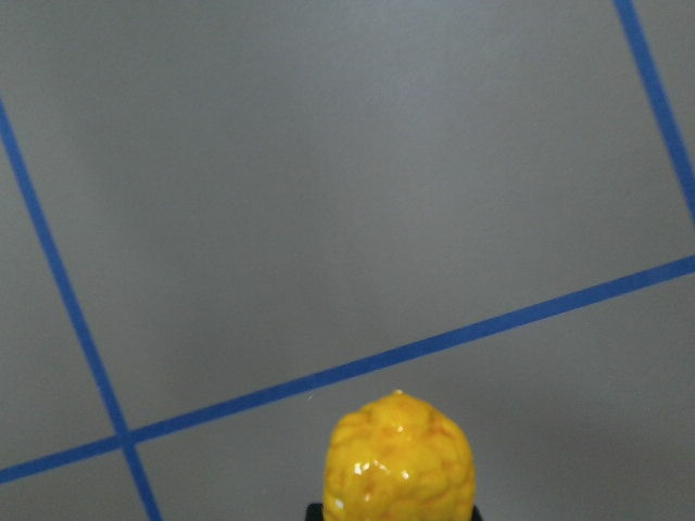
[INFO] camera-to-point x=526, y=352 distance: 31 centimeters
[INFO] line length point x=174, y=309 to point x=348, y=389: 13 centimeters
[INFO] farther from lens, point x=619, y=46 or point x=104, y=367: Point x=104, y=367
